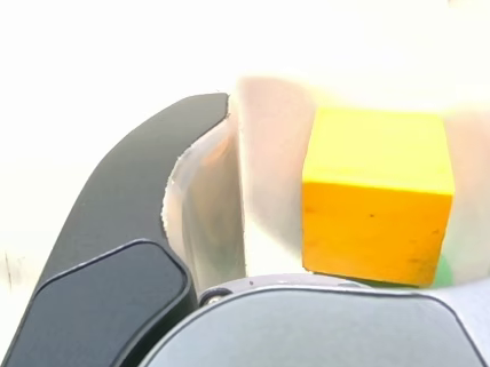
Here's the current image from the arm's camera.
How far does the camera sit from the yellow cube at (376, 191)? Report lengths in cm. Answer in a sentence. The yellow cube at (376, 191) is at a depth of 12.3 cm.
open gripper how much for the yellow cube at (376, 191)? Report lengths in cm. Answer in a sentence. The breadth of the yellow cube at (376, 191) is about 4.0 cm.
